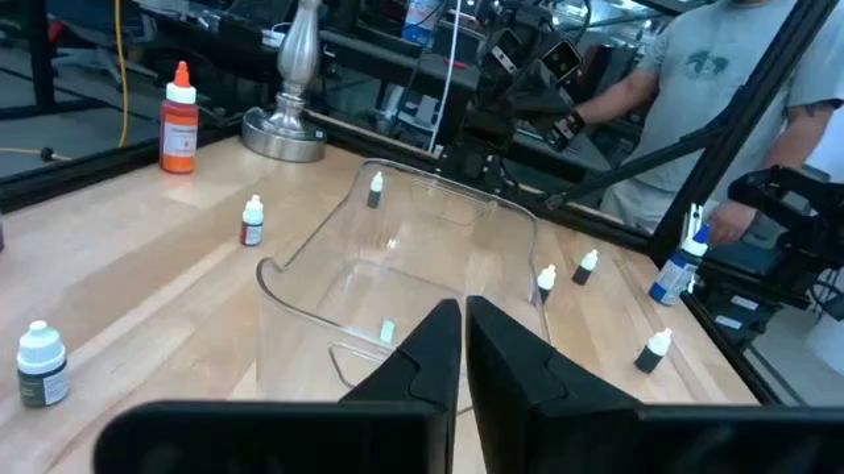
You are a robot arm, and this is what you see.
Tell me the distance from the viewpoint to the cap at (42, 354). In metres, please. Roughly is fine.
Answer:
About 0.21 metres.
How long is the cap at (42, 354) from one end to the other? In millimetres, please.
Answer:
About 26 millimetres.
